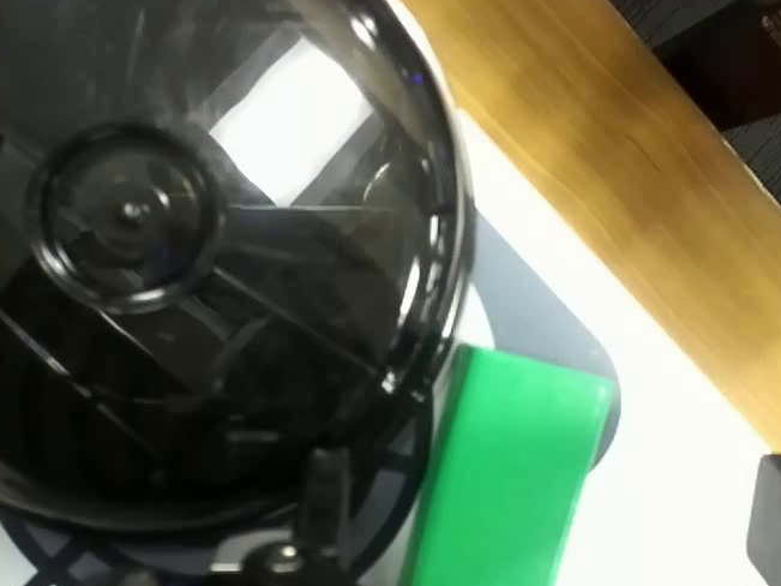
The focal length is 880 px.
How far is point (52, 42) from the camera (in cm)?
15.1
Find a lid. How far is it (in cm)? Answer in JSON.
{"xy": [134, 204], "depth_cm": 15.4}
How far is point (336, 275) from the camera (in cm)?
16.1
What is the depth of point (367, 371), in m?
0.17
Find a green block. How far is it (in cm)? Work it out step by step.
Position in the image: (529, 408)
Opposite edges: (425, 492), (567, 535)
Apparent size = sqrt((567 - 425)^2 + (535 - 492)^2) = 148 px
Physical size ≈ 2.9 cm
Depth = focal length * physical size / apparent size = 880 * 2.9 / 148 = 17.2 cm
